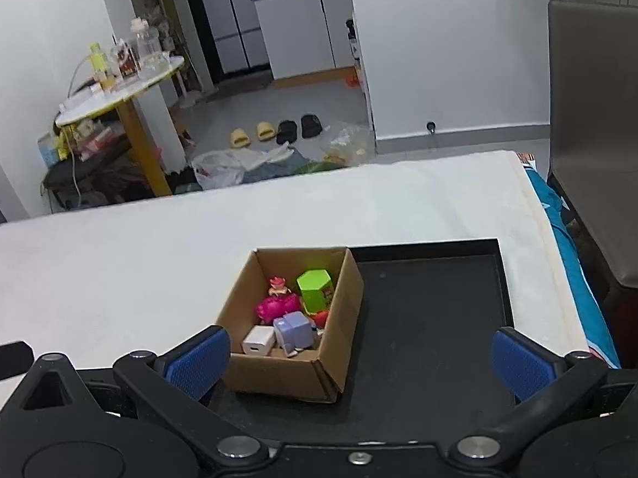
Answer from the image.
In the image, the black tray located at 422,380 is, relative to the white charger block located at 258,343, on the right.
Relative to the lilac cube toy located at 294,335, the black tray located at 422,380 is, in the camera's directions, 166 millimeters right, 52 millimeters down and 33 millimeters back.
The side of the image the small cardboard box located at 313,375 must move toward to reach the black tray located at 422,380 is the right.
